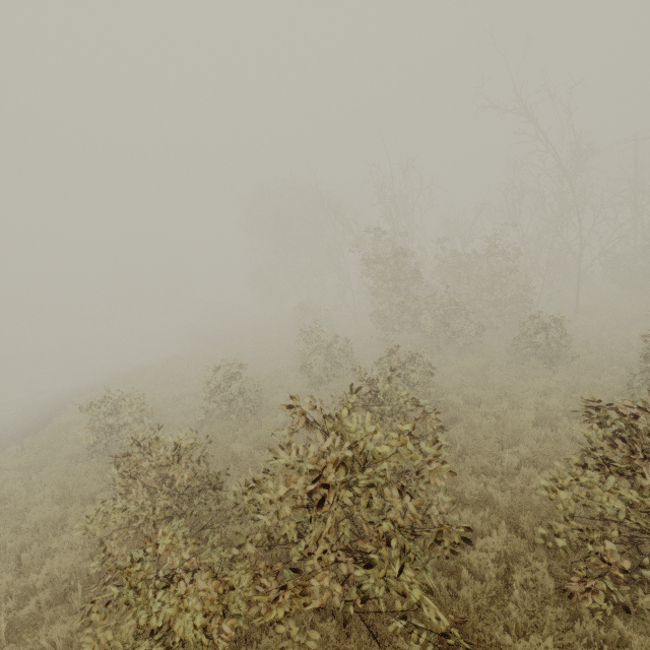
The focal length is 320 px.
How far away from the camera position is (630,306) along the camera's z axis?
19.3 meters

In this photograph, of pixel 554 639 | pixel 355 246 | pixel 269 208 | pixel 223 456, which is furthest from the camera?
pixel 269 208

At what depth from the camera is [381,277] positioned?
1753cm

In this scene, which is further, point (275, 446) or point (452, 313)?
point (452, 313)

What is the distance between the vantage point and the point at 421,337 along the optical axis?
59.4 ft

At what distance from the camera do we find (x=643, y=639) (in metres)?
3.73

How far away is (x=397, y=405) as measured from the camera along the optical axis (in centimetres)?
648

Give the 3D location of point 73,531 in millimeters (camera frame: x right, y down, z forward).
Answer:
(-4740, 3898, 6129)

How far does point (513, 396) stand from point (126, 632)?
962 cm

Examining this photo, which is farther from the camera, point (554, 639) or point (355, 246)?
point (355, 246)

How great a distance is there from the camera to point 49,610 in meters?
5.23

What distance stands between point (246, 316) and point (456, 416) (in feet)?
109

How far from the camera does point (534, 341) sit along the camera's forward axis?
12.1 meters

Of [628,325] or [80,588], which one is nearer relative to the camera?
[80,588]

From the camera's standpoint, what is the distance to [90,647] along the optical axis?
323 cm

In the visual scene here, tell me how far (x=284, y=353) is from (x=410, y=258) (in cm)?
909

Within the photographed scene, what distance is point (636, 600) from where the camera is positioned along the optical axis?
4172 mm

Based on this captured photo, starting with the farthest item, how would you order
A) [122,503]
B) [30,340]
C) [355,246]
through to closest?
[30,340] → [355,246] → [122,503]

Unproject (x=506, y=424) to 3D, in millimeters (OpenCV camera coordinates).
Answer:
(4532, 2476, 8125)
